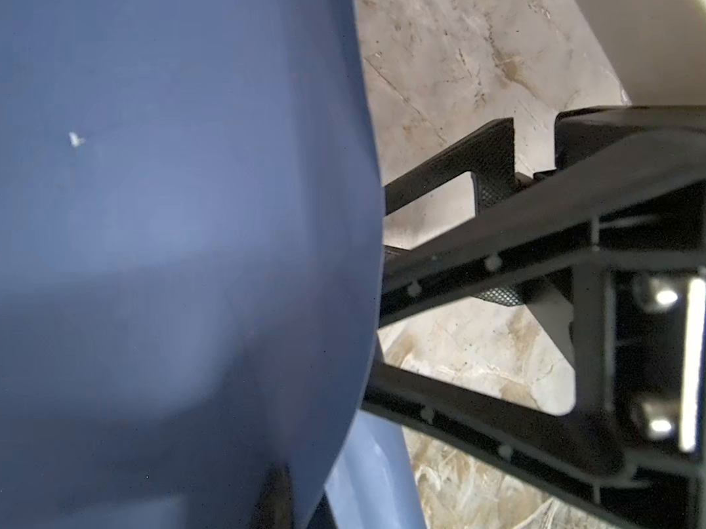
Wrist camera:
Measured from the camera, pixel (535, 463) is 0.092 metres away.
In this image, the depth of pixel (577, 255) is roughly 0.077 metres.
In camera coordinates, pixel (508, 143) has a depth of 0.159 metres.
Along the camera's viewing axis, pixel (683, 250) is 0.071 metres out.
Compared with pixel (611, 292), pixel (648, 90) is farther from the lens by 0.044 metres.
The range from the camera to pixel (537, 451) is 0.089 metres.
